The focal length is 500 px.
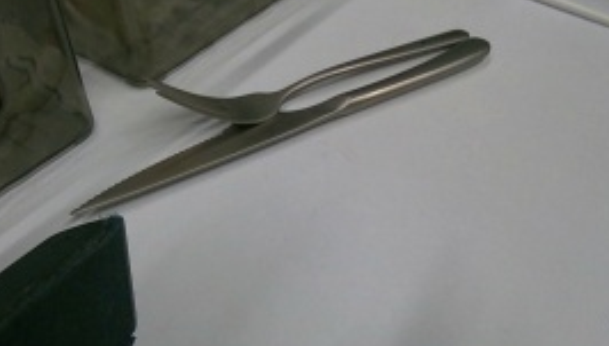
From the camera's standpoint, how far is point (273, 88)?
254 mm

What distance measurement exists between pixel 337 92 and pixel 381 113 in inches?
0.99

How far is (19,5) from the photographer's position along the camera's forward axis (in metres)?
0.170

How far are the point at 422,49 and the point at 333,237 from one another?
0.139m

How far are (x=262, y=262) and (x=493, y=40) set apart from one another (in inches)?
8.29

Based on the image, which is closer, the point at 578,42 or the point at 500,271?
the point at 500,271

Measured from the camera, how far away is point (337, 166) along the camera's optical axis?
21.9cm

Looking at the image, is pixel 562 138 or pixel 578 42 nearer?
pixel 562 138

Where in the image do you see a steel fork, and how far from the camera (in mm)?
(250, 108), 234 mm

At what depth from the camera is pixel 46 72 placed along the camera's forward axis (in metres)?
0.189

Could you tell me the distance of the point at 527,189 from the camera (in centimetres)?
21.8

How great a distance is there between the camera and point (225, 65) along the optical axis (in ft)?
0.867

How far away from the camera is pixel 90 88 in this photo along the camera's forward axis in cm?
24.4

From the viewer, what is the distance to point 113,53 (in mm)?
240

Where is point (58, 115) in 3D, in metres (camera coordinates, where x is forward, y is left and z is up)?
(0.202, 0.097, 0.022)

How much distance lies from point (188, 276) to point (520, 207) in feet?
0.461

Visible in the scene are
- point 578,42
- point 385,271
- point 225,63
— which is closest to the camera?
point 385,271

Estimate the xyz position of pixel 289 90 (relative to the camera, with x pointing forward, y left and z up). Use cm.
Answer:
(24.7, 0.7, 4.0)
